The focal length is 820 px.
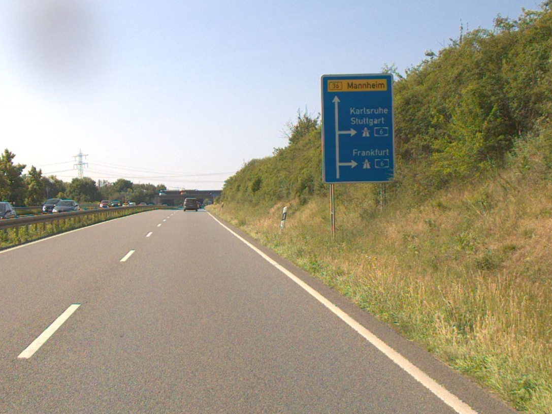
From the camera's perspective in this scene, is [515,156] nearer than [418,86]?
Yes

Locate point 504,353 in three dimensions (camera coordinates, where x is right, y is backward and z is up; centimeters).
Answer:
(202, -752, -124)

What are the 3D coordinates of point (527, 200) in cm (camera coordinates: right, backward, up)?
(533, -1799, 14)

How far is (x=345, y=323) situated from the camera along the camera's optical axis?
10145mm

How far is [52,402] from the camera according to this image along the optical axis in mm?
6022

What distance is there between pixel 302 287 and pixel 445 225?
7.85 meters

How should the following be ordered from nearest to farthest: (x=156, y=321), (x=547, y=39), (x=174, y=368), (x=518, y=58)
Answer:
(x=174, y=368) → (x=156, y=321) → (x=547, y=39) → (x=518, y=58)

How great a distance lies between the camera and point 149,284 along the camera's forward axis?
557 inches

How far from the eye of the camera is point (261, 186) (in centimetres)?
7672

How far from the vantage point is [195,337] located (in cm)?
891

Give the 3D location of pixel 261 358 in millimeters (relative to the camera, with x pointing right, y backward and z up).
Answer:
(-143, -7848, -1378)

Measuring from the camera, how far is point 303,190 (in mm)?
48157

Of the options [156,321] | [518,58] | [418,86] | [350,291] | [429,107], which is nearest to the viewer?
[156,321]

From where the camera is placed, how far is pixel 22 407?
5.91 m

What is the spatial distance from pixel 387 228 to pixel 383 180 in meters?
4.33

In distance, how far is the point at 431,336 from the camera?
29.4ft

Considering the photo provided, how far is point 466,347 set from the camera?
8.05 m

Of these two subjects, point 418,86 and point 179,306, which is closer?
point 179,306

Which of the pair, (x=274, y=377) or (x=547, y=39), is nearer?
(x=274, y=377)

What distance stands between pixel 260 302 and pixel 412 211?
13.8 meters

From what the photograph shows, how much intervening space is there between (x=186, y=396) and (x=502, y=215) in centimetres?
1301

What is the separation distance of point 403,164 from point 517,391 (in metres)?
19.3

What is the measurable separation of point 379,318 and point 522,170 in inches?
410
